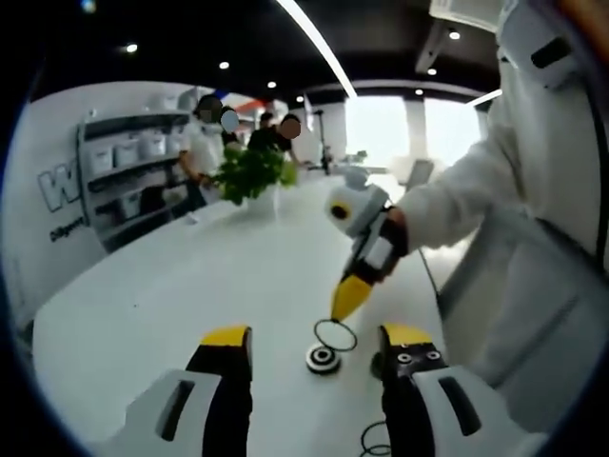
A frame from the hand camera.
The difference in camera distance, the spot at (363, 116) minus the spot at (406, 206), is four hundred twenty centimetres.
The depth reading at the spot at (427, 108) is three hundred seventy-two centimetres.
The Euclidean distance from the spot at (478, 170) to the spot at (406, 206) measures fifteen centimetres.
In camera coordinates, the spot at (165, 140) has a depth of one hundred fifty-eight centimetres.
